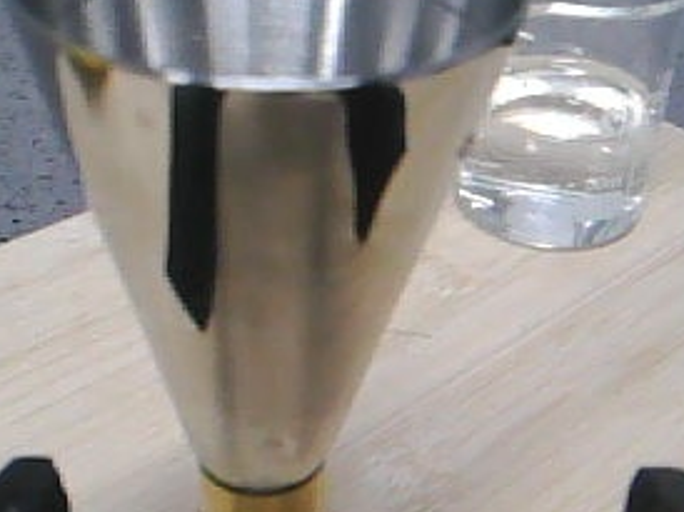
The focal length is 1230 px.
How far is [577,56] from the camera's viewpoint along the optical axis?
10.03 inches

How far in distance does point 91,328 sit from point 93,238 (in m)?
0.032

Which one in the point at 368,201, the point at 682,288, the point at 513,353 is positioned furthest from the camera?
the point at 682,288

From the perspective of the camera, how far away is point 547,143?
0.271 metres

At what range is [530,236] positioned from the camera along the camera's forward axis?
282 millimetres

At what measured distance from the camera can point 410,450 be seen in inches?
8.94

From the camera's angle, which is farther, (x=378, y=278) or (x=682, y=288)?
(x=682, y=288)

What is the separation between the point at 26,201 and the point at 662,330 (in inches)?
6.53

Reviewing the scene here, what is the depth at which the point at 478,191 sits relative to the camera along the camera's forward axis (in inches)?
11.26

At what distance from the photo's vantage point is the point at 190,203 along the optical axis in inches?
3.88

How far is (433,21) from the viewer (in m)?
0.121

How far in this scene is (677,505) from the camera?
0.104 m

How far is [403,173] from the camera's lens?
10.0 centimetres

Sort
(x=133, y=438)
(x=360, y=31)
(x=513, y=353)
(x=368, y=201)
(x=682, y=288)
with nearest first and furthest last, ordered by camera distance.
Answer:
(x=368, y=201), (x=360, y=31), (x=133, y=438), (x=513, y=353), (x=682, y=288)

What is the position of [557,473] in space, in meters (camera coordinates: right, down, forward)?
(0.039, 0.039, 0.224)

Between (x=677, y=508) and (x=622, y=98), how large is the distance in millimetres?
170

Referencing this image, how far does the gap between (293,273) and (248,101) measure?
20 mm

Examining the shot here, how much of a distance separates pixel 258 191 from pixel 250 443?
3.8cm

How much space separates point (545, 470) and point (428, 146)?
0.136 m

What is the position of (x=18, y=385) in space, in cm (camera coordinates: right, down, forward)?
(-6.1, 2.5, 23.6)

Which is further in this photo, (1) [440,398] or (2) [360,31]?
(1) [440,398]

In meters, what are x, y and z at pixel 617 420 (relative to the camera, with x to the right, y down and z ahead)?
(0.052, 0.031, 0.235)
